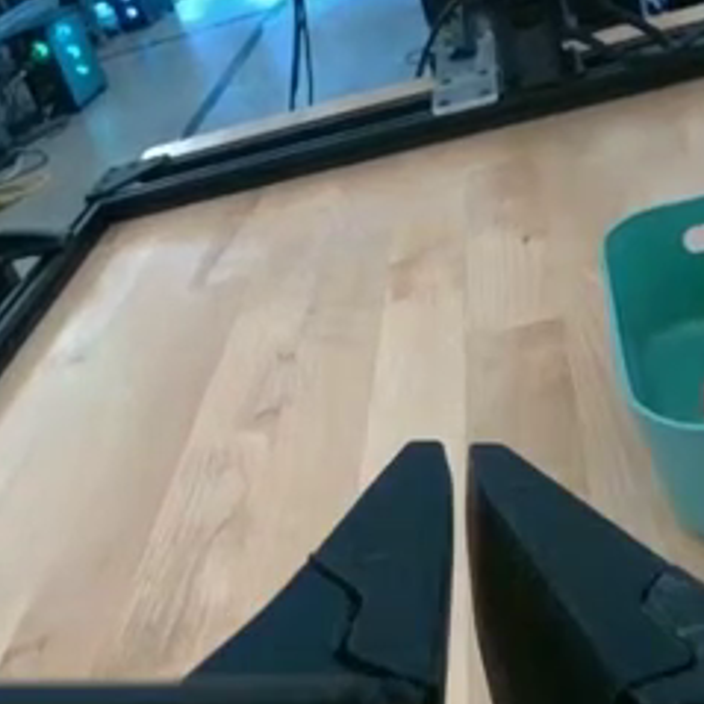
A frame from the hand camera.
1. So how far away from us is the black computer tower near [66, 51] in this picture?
472.3 centimeters
